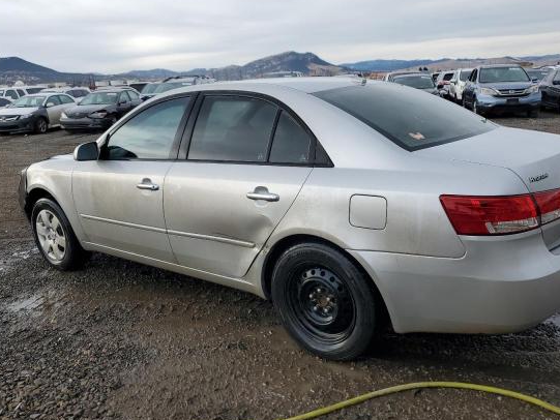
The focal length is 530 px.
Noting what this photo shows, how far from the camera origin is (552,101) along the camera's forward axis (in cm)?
1622

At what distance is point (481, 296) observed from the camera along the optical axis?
2448mm

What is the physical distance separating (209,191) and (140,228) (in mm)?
805

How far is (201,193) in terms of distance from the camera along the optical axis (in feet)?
11.1

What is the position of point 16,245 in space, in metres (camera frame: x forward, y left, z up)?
(5.71, 2.80, -0.38)

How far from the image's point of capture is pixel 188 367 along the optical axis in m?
3.12

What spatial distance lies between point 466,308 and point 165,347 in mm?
1870

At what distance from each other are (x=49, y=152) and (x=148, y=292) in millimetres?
10844

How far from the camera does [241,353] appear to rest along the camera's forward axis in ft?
10.7

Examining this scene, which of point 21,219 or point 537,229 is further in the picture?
point 21,219

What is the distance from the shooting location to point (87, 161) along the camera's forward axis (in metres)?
4.28

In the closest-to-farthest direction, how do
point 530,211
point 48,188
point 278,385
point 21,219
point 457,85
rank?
point 530,211 < point 278,385 < point 48,188 < point 21,219 < point 457,85

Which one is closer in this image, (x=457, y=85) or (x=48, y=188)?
(x=48, y=188)

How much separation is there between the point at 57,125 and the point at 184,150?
1887 centimetres

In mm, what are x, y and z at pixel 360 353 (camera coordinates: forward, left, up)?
(2912, -442, -786)

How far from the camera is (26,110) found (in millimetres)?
19012

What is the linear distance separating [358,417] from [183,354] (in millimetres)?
1208

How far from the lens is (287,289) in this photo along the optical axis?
3.12 metres

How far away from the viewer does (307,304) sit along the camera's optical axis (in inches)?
122

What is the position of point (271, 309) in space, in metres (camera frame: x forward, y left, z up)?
(3.80, 0.06, -0.71)

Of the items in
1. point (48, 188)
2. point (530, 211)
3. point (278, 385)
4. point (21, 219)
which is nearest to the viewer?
point (530, 211)

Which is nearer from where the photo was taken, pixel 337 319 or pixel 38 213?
pixel 337 319

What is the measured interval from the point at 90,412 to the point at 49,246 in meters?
2.45
